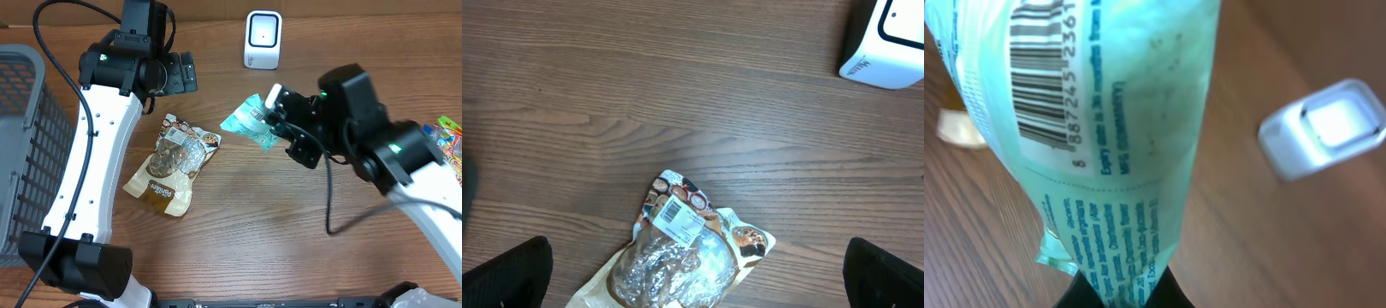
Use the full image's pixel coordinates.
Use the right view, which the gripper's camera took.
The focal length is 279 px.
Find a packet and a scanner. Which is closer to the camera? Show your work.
Packet: at (1110, 128), depth ≈ 5.3 cm
Scanner: at (1324, 128), depth ≈ 36.8 cm
Compare the depths: 5.3 < 36.8
Answer: packet
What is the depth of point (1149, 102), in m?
0.052
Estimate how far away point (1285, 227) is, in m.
0.382
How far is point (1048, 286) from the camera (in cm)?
31.9
